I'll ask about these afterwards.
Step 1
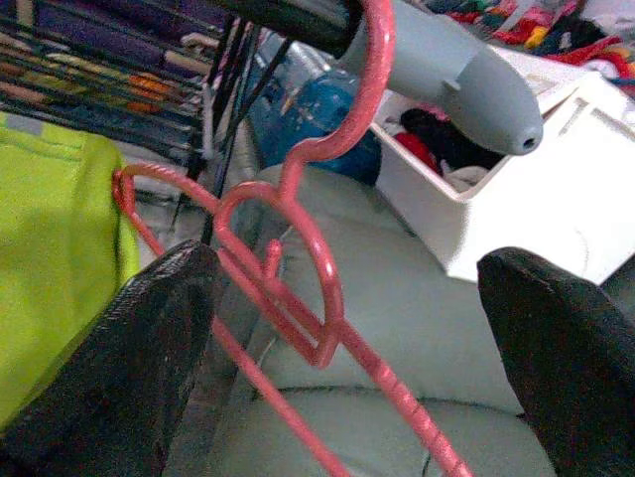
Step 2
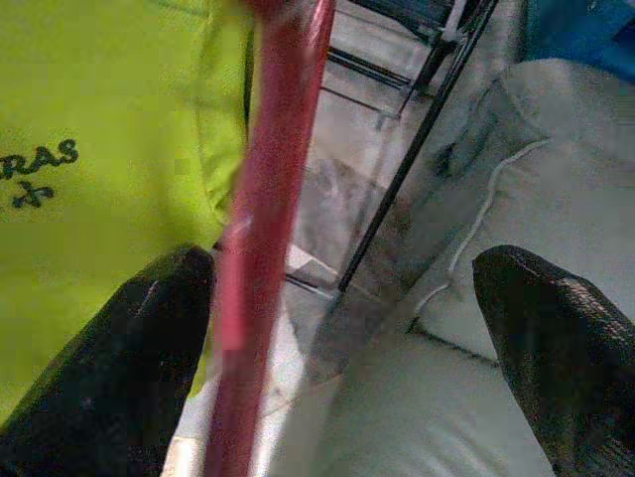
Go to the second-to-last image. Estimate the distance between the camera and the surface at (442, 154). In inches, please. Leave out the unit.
24.7
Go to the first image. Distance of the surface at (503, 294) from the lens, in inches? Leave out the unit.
3.5
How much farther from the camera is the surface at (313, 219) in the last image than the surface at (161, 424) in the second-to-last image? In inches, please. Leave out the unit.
30.4
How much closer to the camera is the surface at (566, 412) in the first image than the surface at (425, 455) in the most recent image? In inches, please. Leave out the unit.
10.1
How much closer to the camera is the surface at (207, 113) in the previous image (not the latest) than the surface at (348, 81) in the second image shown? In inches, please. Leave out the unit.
10.2
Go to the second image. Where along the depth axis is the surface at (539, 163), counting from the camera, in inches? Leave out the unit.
14.4
